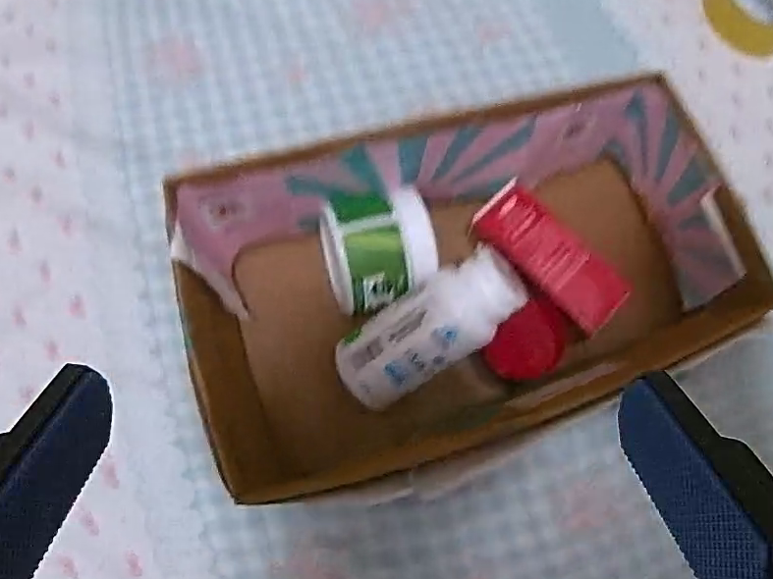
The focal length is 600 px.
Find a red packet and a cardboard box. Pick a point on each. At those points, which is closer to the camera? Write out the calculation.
Red packet: at (512, 223), depth ≈ 35.1 cm
Cardboard box: at (615, 156), depth ≈ 39.2 cm
Depths: 35.1 < 39.2
Closer to the camera: red packet
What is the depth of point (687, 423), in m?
0.09
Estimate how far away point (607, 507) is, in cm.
30.1
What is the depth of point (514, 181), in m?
0.37
